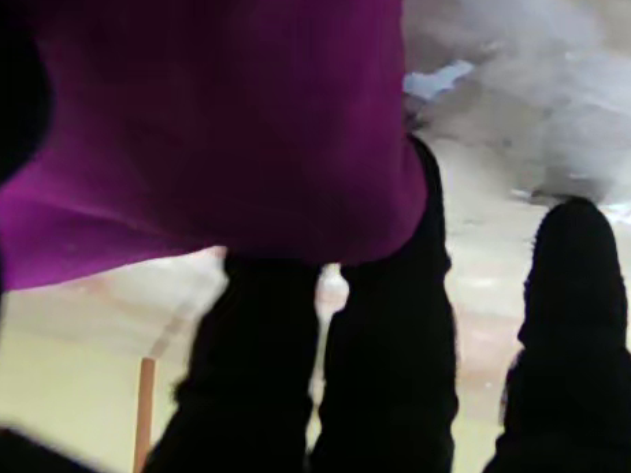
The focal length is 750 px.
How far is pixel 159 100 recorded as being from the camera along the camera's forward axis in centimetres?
11.3

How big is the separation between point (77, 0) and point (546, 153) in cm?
9.7

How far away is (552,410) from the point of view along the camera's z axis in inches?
4.70

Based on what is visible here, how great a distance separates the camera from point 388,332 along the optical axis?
12.9 centimetres

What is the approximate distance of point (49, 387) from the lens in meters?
0.581

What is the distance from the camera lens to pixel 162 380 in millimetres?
588

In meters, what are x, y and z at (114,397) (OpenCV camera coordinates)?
(-0.151, 0.119, 0.579)

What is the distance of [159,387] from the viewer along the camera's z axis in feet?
1.919

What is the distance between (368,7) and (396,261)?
0.055m

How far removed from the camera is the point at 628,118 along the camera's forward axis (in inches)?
5.30

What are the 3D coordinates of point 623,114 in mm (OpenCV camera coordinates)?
(57, -23, 134)

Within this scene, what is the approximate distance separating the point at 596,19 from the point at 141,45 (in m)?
0.068

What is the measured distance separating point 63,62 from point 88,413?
49.8 centimetres

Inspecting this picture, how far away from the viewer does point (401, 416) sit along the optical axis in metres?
0.121

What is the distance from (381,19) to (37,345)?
569 millimetres

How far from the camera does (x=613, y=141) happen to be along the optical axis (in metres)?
0.143

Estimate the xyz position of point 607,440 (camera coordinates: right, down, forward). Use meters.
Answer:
(0.045, 0.031, 0.115)
